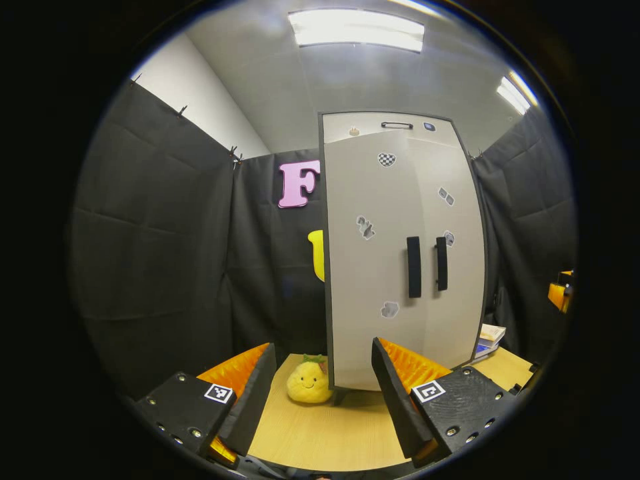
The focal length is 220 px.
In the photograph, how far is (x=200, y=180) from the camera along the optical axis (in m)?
1.053

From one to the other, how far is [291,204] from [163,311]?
0.954 m

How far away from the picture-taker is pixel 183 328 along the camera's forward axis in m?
0.808

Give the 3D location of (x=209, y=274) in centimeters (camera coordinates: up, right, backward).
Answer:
(-21.6, -62.2, -106.3)

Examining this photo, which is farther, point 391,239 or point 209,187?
point 209,187

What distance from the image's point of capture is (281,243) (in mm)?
1178

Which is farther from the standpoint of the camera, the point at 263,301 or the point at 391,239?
the point at 263,301

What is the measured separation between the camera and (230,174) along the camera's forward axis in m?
1.331

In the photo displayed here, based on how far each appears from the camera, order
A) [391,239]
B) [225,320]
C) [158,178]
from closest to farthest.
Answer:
[391,239] → [158,178] → [225,320]

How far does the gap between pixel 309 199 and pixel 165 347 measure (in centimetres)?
118.6

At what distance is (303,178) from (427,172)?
0.884 metres

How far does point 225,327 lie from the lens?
42.75 inches

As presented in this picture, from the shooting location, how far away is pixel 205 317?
3.161ft

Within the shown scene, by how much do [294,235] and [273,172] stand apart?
0.505 meters

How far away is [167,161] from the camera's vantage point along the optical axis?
0.797 m

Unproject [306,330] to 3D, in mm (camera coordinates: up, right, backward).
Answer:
(-562, -76, -1069)

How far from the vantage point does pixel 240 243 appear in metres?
1.211

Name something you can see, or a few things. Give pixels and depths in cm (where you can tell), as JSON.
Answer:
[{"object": "shoe cabinet", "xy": [403, 253]}, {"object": "yellow plush toy", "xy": [309, 383], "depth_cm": 56.5}]
